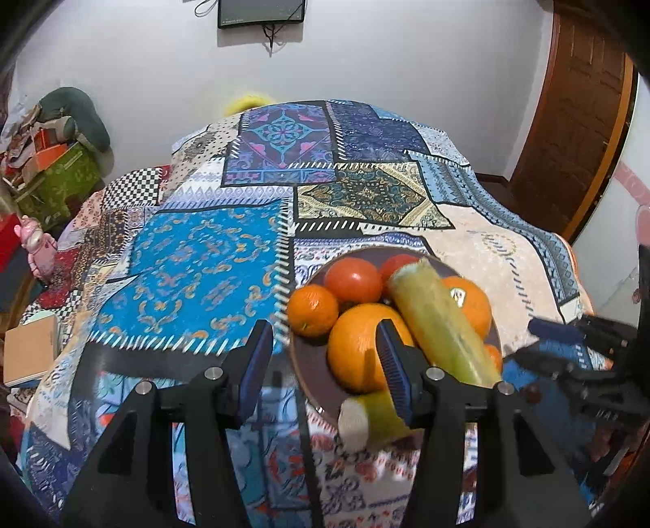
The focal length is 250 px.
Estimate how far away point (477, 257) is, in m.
0.274
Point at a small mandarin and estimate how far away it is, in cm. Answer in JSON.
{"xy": [311, 310], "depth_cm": 16.9}
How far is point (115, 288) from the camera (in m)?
0.260
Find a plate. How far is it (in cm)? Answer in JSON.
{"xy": [302, 361], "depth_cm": 17.0}
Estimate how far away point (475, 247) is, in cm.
28.5
